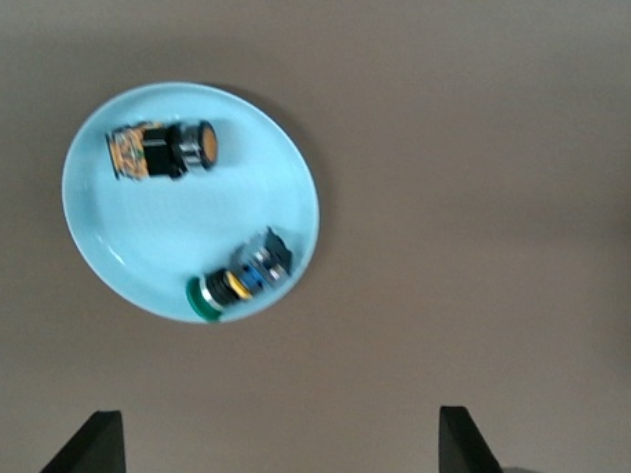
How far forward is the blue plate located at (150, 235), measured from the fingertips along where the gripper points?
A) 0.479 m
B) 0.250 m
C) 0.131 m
B
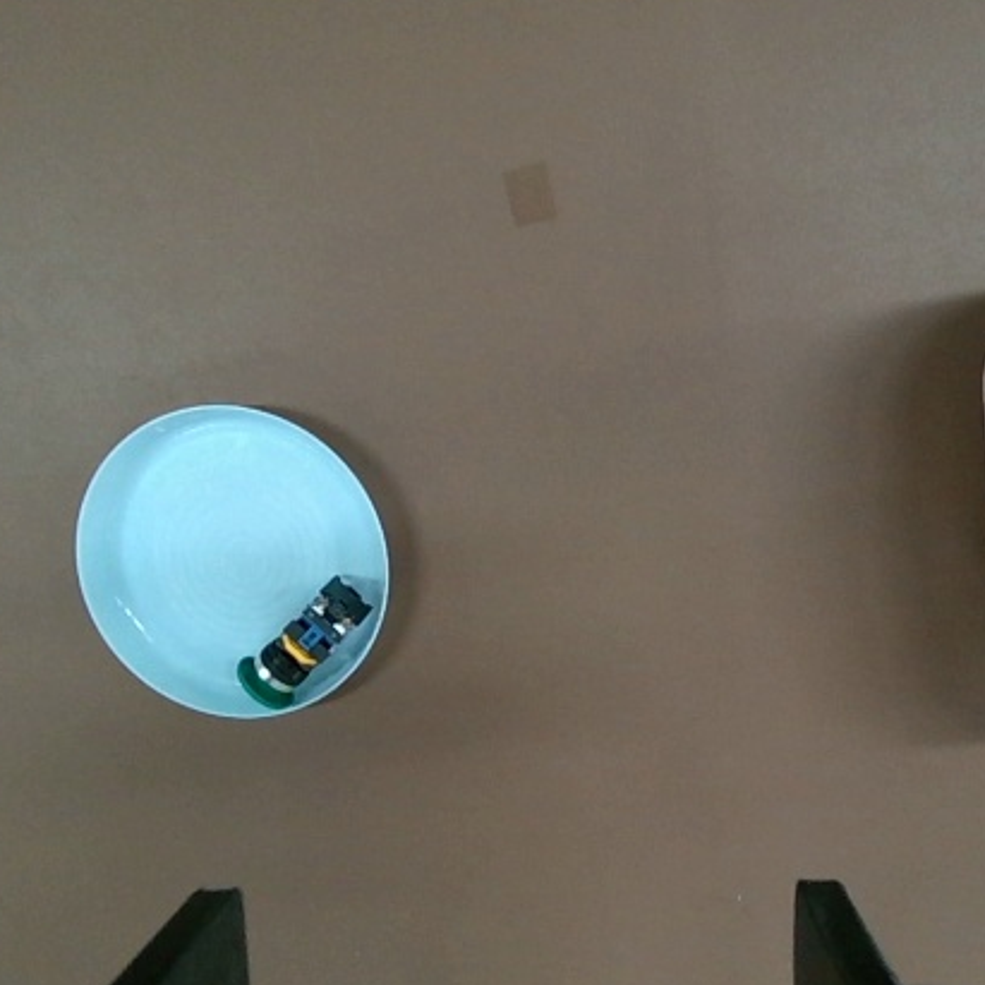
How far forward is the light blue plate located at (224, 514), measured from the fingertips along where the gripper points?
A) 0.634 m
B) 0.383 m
B
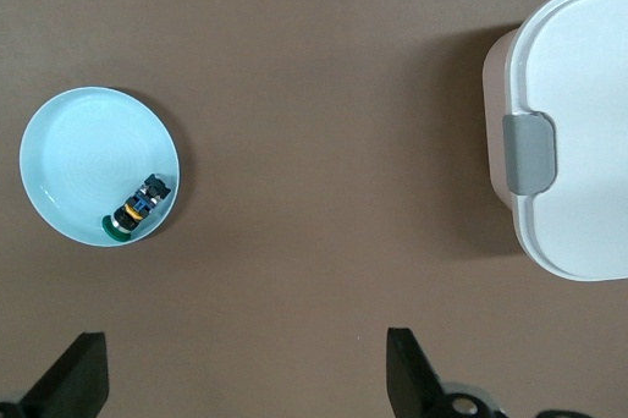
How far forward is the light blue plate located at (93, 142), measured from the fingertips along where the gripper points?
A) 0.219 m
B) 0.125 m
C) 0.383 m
C
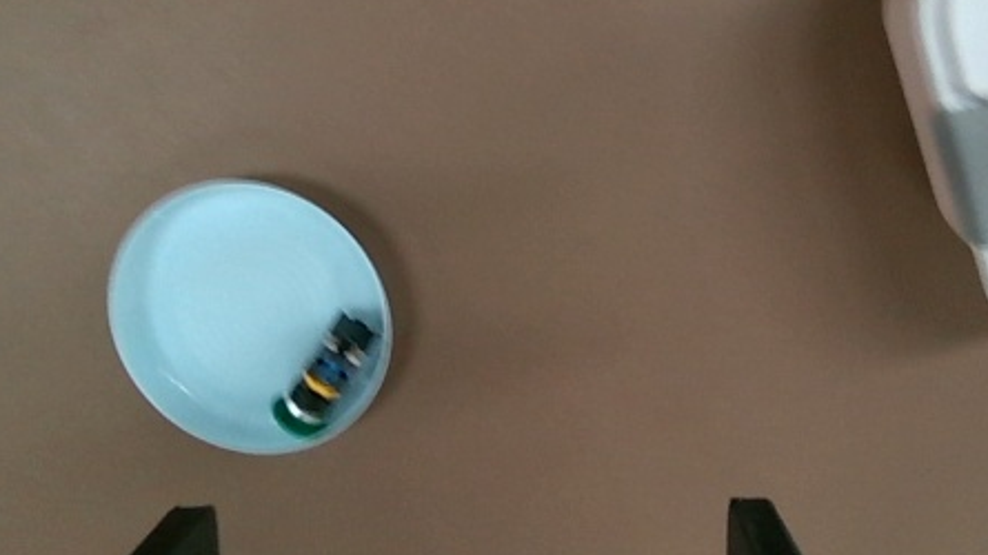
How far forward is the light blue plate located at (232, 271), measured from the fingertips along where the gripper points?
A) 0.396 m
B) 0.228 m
A
